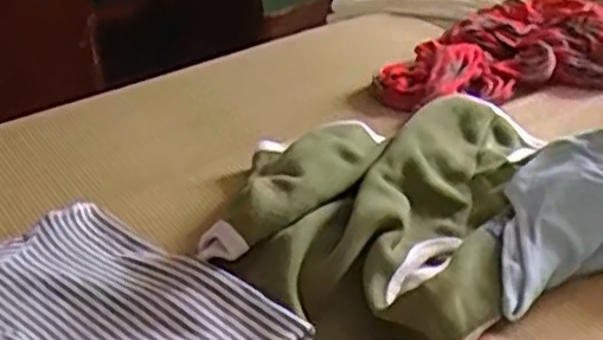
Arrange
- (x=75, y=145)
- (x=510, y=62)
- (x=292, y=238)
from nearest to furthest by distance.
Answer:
(x=292, y=238) < (x=75, y=145) < (x=510, y=62)

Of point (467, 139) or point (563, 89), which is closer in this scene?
point (467, 139)

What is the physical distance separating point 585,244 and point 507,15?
0.511m

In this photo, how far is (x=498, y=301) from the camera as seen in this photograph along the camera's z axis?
2.105 feet

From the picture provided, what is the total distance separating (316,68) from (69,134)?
1.254ft

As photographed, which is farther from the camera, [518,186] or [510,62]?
[510,62]

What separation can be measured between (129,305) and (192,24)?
124.7cm

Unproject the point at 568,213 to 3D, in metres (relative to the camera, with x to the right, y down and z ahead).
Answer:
(0.219, 0.036, 0.690)

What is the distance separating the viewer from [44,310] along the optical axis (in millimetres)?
663

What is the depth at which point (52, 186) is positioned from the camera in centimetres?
86.0

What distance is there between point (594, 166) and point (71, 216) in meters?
0.477

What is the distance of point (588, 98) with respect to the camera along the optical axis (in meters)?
1.003

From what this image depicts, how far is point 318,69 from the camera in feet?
3.732

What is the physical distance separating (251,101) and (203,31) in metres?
0.850

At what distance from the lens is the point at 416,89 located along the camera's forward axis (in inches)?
38.49

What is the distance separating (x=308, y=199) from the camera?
708 mm

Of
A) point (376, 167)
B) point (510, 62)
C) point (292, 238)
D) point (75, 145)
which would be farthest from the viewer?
point (510, 62)

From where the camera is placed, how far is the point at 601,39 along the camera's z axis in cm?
104.4

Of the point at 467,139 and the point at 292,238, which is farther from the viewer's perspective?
the point at 467,139

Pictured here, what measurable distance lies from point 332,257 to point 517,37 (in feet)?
1.748

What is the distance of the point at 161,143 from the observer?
0.938 metres

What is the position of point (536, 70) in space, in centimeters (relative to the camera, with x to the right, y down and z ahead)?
(28.6, -12.3, 101.2)

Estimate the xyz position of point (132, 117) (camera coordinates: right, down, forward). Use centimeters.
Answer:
(-20.7, -6.4, 96.1)
